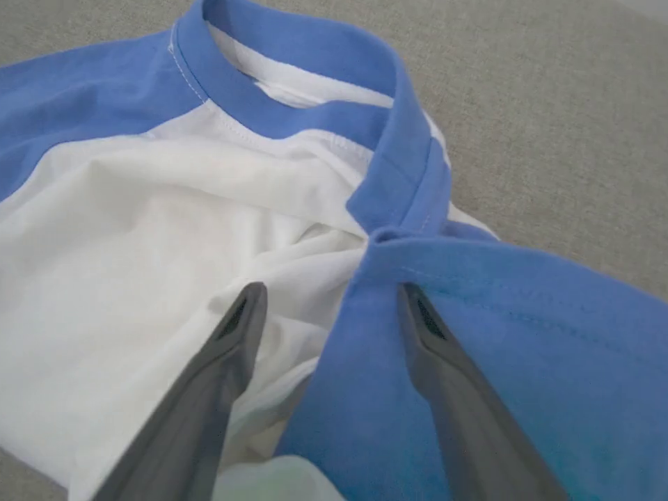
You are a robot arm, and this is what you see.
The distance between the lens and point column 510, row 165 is 14.9 centimetres.
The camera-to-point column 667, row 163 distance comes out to 14.6 centimetres.
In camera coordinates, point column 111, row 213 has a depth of 13.1 centimetres.
